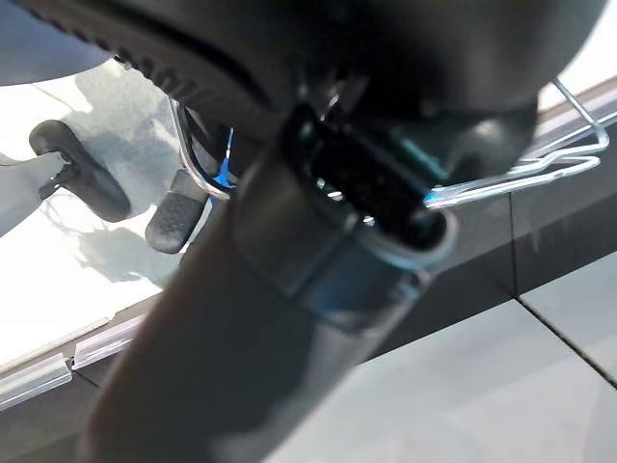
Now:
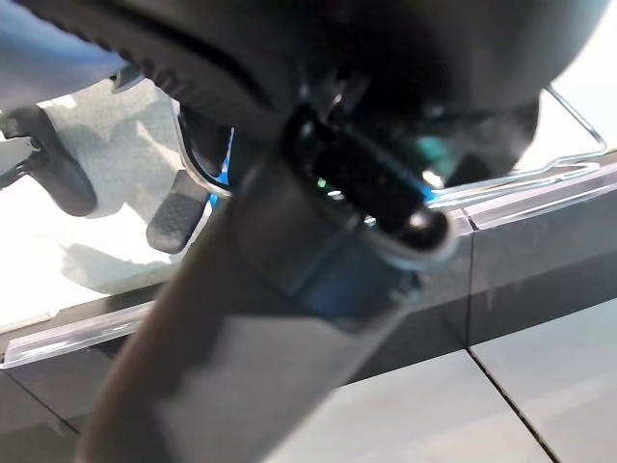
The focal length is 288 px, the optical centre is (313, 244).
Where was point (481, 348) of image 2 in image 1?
[532, 295]
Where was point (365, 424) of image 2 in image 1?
[419, 385]
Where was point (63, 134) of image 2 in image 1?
[88, 145]
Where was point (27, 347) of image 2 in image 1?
[92, 348]
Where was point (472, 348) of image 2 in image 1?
[523, 297]
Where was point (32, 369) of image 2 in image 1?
[99, 368]
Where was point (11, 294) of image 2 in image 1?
[69, 304]
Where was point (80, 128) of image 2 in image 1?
[102, 136]
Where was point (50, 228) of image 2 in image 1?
[93, 236]
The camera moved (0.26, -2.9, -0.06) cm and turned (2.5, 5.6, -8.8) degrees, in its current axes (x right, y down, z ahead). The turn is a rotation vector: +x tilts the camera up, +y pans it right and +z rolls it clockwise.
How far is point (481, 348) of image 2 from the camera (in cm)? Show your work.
Match in image 1: (532, 295)
Lens distortion: small
Without the rotation = (532, 295) rotated by (-2.5, -5.6, 8.8) degrees = (482, 334)
Shift in y = 334 − 348 = -14 px
Pixels from centre = 334 − 244 = 90 px
Depth = (focal length × move down − pixels from centre × move ahead) ÷ shift = (288 × (-2.9) − 90 × (-0.06)) ÷ (-14) = (-835.2 − (-5.4)) ÷ (-14) = -829.8 ÷ (-14) = 59.3 cm
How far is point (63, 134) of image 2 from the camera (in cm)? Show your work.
Match in image 1: (88, 145)
Lens distortion: small
Without the rotation = (88, 145) rotated by (-2.5, -5.6, 8.8) degrees = (62, 114)
Shift in y = 114 − 134 = -20 px
Pixels from centre = 114 − 244 = -130 px
Depth = (focal length × move down − pixels from centre × move ahead) ÷ shift = (288 × (-2.9) − (-130) × (-0.06)) ÷ (-20) = (-835.2 − 7.8) ÷ (-20) = -843 ÷ (-20) = 42.1 cm
